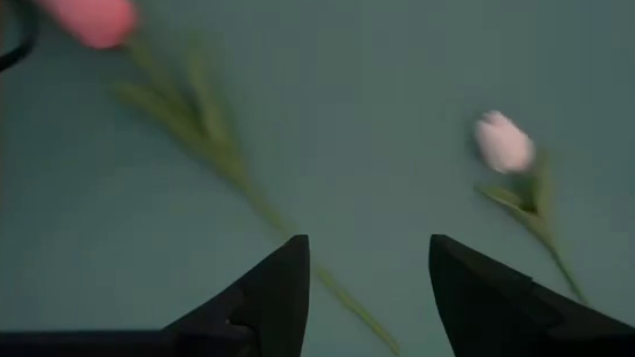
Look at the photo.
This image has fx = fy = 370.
Along the camera's viewing axis, the surface at [255, 163] is 249 mm out.
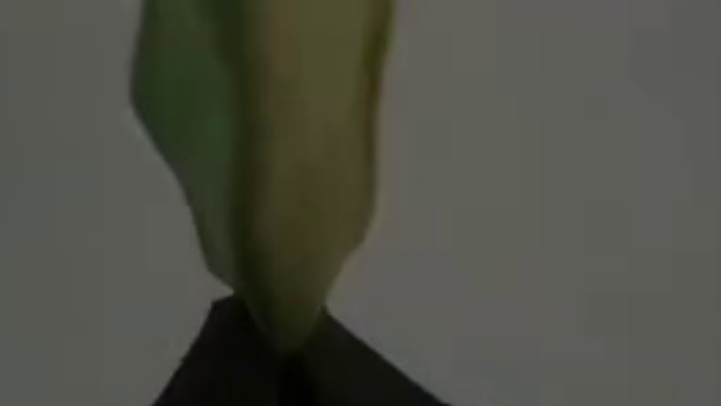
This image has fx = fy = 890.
Along the camera's viewing axis, the surface at [642, 267] is 329 mm out.
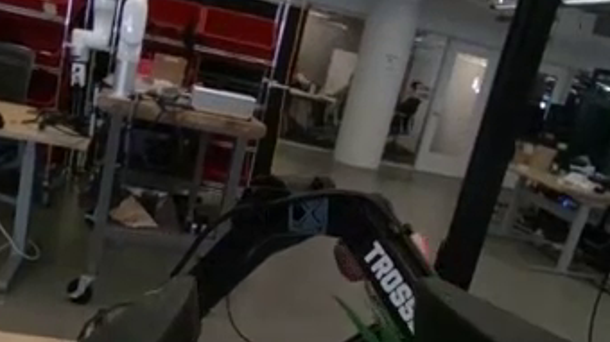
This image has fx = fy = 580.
Along the camera's viewing axis, the surface at [542, 129] is 5809 mm out.
